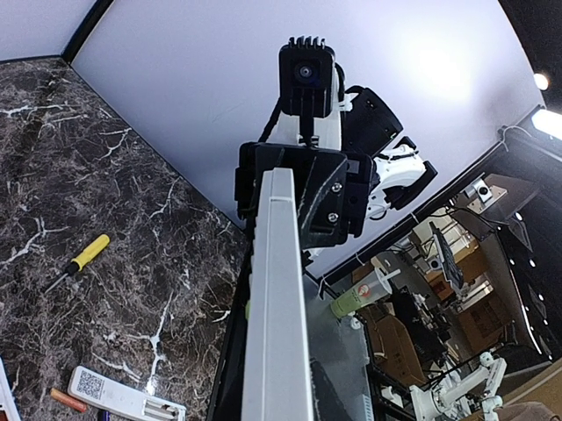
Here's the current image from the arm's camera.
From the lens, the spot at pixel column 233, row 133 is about 29 inches away.
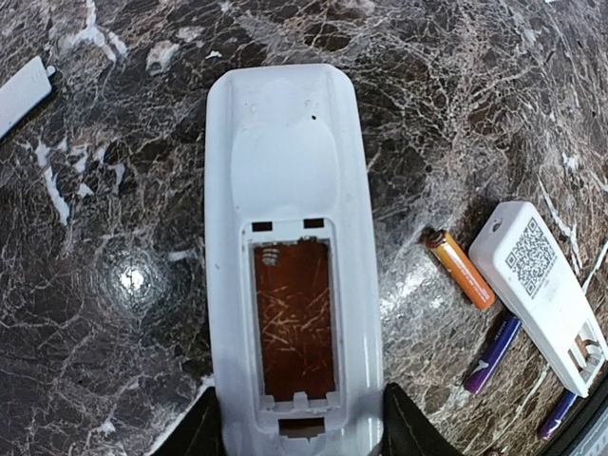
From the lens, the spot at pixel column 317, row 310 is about 4 inches away.
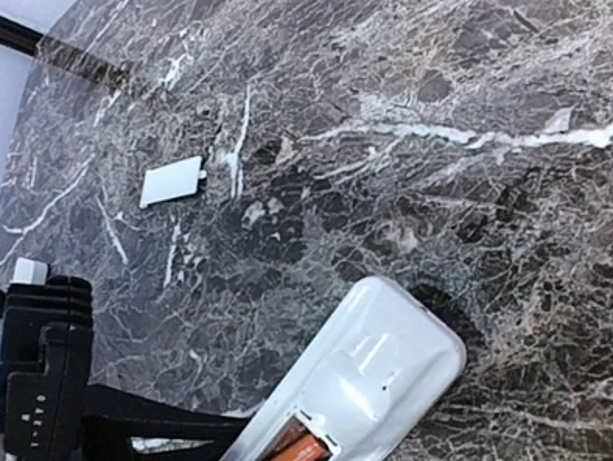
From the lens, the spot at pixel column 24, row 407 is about 5 inches away.
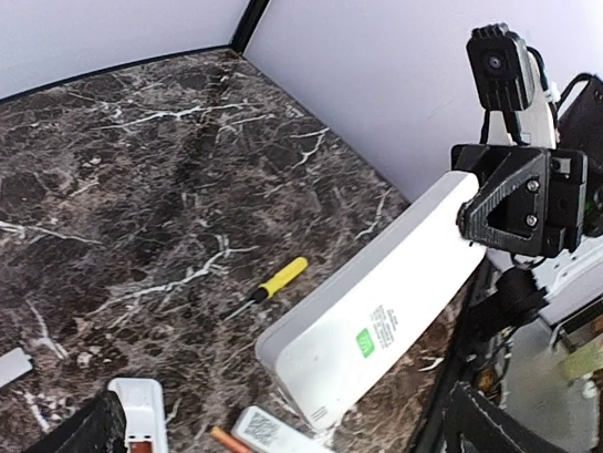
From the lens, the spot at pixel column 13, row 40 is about 15 inches away.
